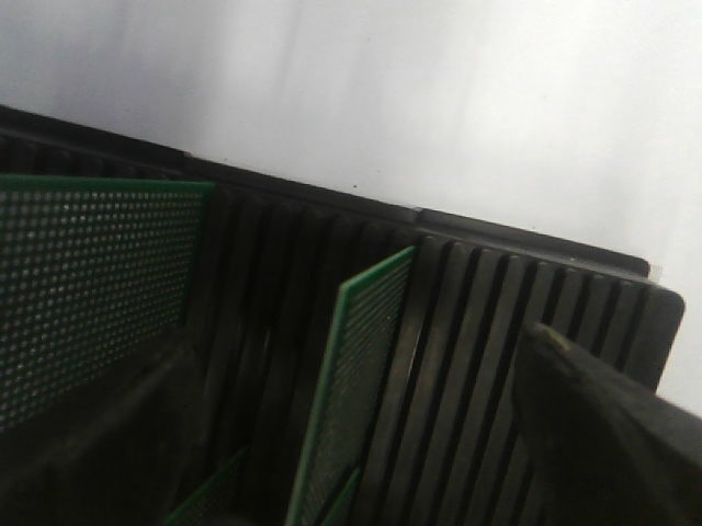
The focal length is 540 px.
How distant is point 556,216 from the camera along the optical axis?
20.6 centimetres

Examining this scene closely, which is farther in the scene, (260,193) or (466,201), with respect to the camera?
(466,201)

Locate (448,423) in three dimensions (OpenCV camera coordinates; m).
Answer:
(0.031, 0.060, 0.174)

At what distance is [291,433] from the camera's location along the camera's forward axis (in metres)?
0.17

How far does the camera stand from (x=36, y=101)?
0.623 ft

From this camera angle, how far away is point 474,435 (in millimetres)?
175

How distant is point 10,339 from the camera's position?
4.10 inches

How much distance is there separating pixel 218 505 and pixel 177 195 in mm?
95

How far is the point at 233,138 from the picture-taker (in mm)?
196

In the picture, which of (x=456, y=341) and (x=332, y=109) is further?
(x=332, y=109)

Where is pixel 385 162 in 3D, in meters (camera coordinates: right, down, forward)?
(0.012, -0.028, 0.200)

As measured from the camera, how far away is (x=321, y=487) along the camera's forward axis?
118 mm

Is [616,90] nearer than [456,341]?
No

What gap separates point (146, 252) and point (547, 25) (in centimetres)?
16.3

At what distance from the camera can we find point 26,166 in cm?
15.9

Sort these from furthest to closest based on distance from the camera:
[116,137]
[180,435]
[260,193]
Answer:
[116,137]
[260,193]
[180,435]

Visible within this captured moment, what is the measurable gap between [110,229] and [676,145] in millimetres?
201

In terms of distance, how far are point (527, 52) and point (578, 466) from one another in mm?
160

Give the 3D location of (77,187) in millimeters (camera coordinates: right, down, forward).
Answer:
(-56, -10, 111)

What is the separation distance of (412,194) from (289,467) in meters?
0.10

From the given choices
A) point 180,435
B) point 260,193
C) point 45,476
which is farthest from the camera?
point 260,193

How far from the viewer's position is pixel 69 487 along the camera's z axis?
2.66 inches

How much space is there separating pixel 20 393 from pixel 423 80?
0.519 feet
